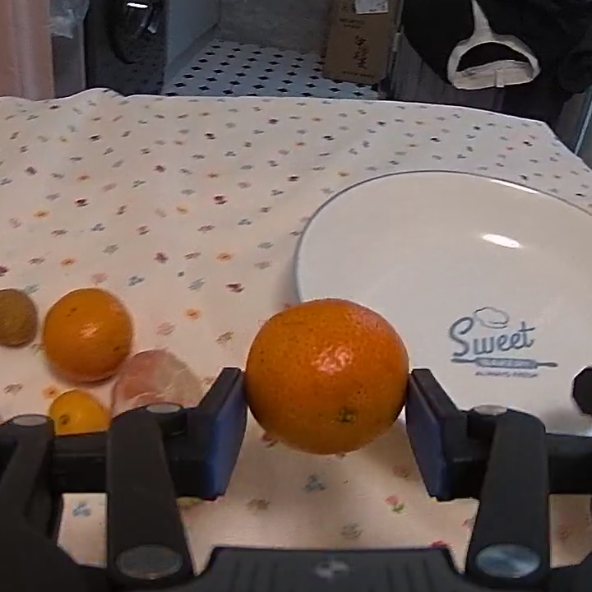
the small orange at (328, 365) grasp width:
3.9 centimetres
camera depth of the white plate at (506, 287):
32.9 centimetres
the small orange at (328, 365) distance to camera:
13.9 centimetres
